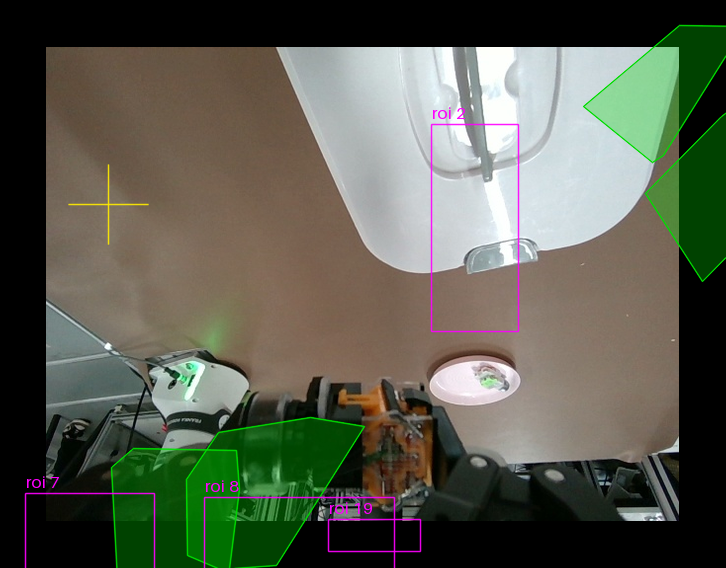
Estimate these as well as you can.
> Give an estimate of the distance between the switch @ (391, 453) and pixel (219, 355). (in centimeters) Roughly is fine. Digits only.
74
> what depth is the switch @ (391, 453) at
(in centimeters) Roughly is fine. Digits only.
13
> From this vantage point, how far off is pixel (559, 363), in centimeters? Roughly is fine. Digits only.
75
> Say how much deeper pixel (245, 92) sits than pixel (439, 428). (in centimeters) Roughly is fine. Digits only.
27
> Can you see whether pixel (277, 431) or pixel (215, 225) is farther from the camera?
pixel (215, 225)
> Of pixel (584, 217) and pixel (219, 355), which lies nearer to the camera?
pixel (584, 217)
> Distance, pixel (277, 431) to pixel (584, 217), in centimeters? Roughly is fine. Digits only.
30
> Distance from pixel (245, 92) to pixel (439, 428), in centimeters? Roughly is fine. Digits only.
41
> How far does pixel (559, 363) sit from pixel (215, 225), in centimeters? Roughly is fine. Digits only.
67
